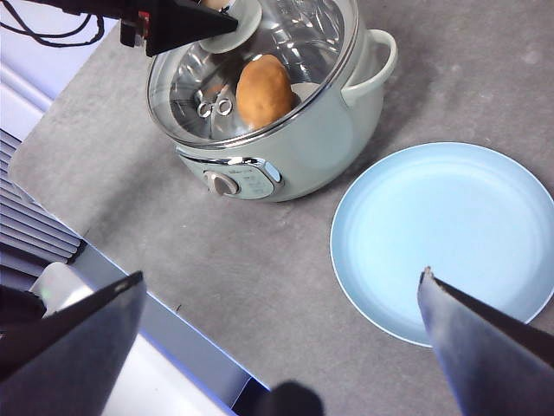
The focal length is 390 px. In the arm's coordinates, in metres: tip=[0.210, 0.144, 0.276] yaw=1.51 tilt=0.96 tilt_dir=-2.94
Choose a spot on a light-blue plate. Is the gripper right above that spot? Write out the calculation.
Light-blue plate: at (456, 208)
Going straight down, the gripper lands at: (384, 381)
Gap right in the picture ≈ 0.091 m
Gap up in the picture ≈ 0.151 m
Picture right, in the arm's axes = (cos(yaw), sin(yaw)) = (cos(1.51), sin(1.51)) = (0.061, 0.998)
Picture up, in the arm's axes = (-sin(yaw), cos(yaw)) = (-0.998, 0.061)
Move = gap right × picture right + gap up × picture up = 0.091 × (0.061, 0.998) + 0.151 × (-0.998, 0.061) = (-0.145, 0.100) m
Goal = tip + move = (0.210, 0.144) + (-0.145, 0.100) = (0.065, 0.244) m
Length of the move = √((-0.145)² + 0.100²) = 0.176 m
Lined up (within 0.02 m)? 0.176 ≥ 0.02, so no
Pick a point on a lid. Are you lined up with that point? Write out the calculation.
Lid: at (308, 34)
Going straight down, the gripper lands at: (384, 381)
Gap right in the picture ≈ -0.027 m
Gap up in the picture ≈ 0.353 m
Picture right, in the arm's axes = (cos(yaw), sin(yaw)) = (cos(1.51), sin(1.51)) = (0.061, 0.998)
Picture up, in the arm's axes = (-sin(yaw), cos(yaw)) = (-0.998, 0.061)
Move = gap right × picture right + gap up × picture up = -0.027 × (0.061, 0.998) + 0.353 × (-0.998, 0.061) = (-0.354, -0.005) m
Goal = tip + move = (0.210, 0.144) + (-0.354, -0.005) = (-0.144, 0.139) m
Length of the move = √((-0.354)² + (-0.005)²) = 0.354 m
Lined up (within 0.02 m)? 0.354 ≥ 0.02, so no
